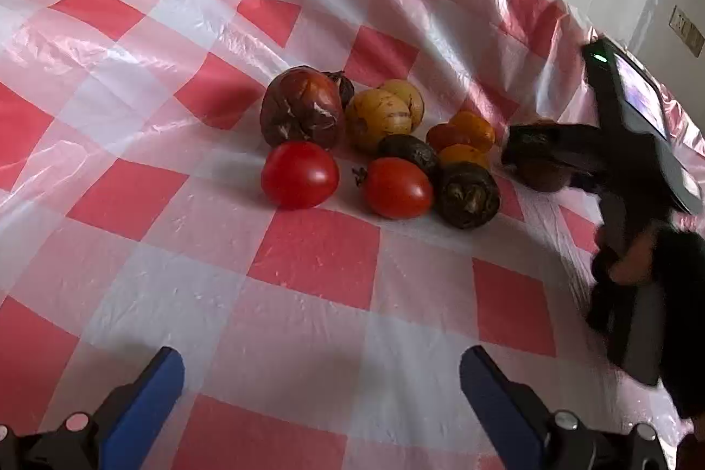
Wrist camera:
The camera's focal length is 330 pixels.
- If you listed the objects in the order a Hebrew reader scans a line, which comes first, the dark brown wrinkled fruit at pixel (x=302, y=107) or the orange at pixel (x=476, y=129)?
- the orange
- Lowering the maximum range of a depth filter until one of the red fruit at pixel (x=298, y=175) or the orange at pixel (x=476, y=129) is dropped, which goes first?
- the orange
- Which of the red fruit at pixel (x=298, y=175) or the orange at pixel (x=476, y=129) could a straight wire from the camera reach only using the longer length?
- the orange
- A person stands across from the camera looking straight at it. To that person, is the red fruit at pixel (x=298, y=175) on the left or right side of the orange at pixel (x=476, y=129)?
- right
